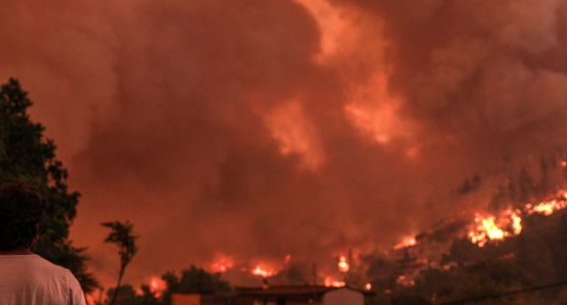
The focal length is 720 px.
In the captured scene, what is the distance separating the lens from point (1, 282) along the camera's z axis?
271cm

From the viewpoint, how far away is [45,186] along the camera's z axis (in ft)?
68.1

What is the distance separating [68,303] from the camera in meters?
2.81

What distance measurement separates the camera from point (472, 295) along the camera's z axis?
248ft

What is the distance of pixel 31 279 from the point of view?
2.73m

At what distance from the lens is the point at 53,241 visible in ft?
64.2

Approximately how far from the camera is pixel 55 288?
2.77 metres

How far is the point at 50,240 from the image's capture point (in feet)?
62.7
